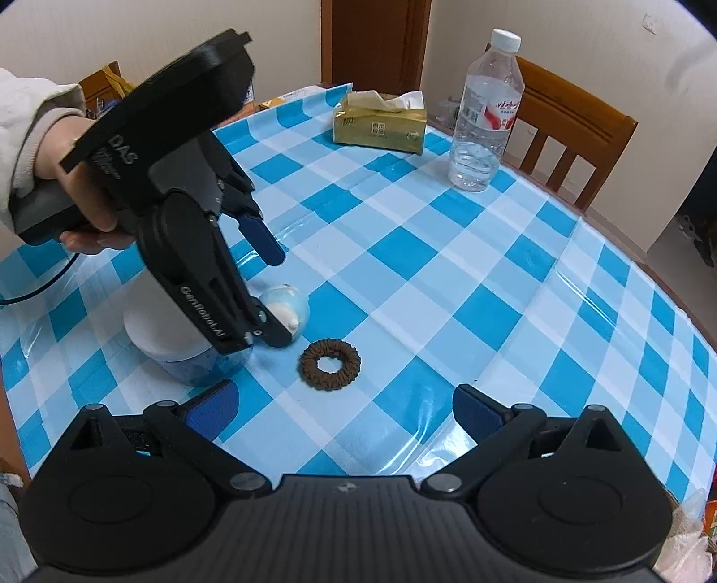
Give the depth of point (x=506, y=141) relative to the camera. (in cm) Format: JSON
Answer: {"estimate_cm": 33.7}
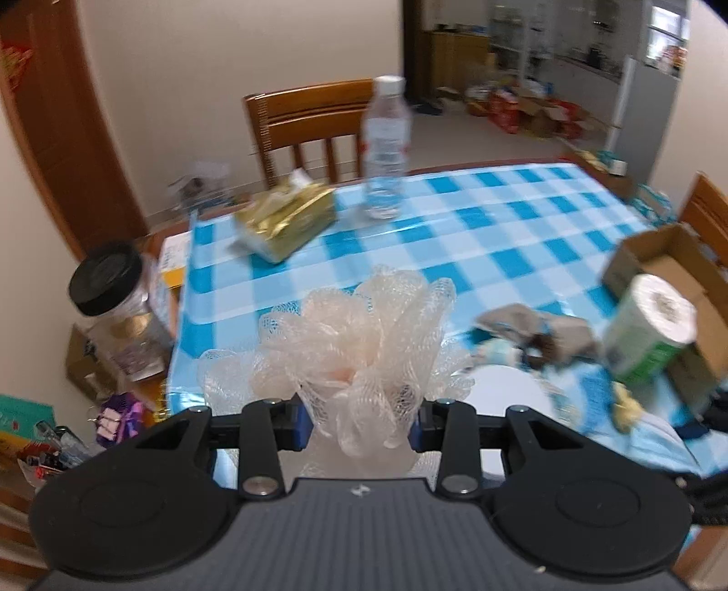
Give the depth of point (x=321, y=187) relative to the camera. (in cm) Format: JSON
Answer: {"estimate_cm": 47.8}
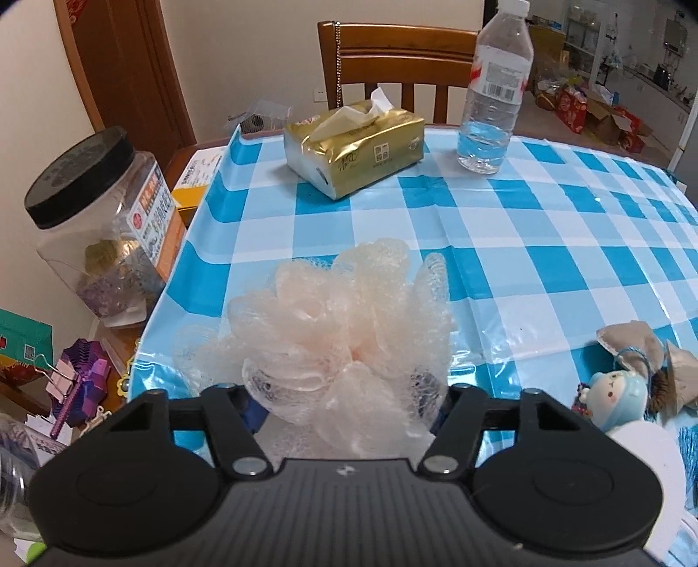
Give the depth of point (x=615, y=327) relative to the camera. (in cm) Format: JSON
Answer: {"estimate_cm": 19.0}
